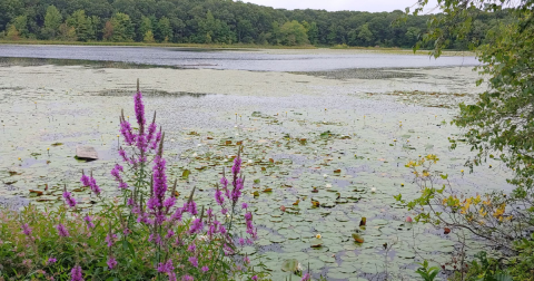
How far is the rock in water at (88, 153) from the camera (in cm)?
679.7
